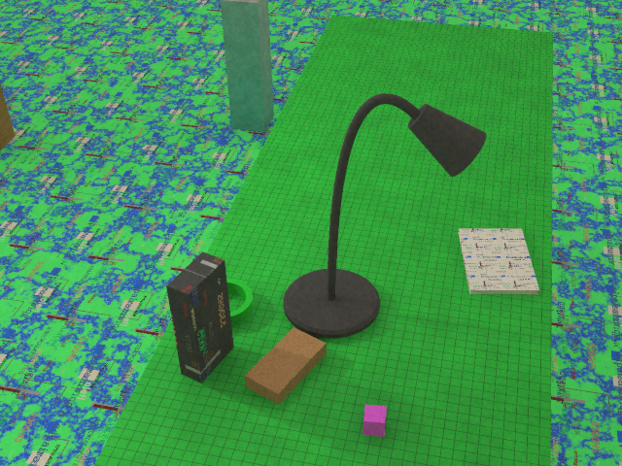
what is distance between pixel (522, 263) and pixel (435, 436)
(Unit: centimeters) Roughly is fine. ~41 centimeters
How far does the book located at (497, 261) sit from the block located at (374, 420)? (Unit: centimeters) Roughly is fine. ~44 centimeters
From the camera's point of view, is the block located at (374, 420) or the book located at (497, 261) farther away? The book
